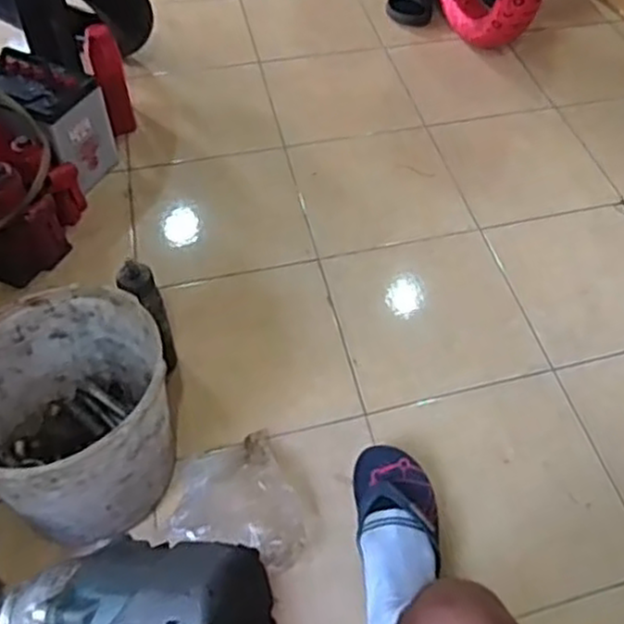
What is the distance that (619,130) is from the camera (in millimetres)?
1424

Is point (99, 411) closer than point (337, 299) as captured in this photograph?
Yes

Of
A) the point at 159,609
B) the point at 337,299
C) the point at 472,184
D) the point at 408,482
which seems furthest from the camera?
the point at 472,184

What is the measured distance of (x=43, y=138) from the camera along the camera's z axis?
46.08 inches

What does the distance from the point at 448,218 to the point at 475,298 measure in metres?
0.177

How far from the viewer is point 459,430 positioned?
106.1 cm

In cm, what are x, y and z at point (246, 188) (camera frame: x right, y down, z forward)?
(-11.8, -22.9, 132.3)

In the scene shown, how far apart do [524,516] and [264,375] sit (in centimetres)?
40.5

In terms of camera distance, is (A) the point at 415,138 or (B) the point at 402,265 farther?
(A) the point at 415,138

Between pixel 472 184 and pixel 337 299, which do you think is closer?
pixel 337 299

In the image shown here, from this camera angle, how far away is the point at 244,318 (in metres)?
1.155

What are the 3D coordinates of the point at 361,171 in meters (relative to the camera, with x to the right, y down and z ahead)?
(0.095, -0.268, 1.354)

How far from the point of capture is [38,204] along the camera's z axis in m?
1.147

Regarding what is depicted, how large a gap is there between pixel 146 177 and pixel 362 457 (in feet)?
2.225

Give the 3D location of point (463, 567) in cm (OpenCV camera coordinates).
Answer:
(18.8, 30.6, 94.0)

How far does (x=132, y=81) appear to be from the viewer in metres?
1.478

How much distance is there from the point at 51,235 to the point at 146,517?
1.581 ft

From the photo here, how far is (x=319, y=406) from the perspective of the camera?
42.22 inches

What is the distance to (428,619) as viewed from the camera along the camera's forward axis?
0.449 m

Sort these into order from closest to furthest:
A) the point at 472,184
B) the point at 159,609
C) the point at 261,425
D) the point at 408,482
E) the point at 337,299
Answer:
the point at 159,609 → the point at 408,482 → the point at 261,425 → the point at 337,299 → the point at 472,184

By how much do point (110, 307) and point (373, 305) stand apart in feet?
1.406

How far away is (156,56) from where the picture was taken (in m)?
1.548

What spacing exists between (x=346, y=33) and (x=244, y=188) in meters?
0.546
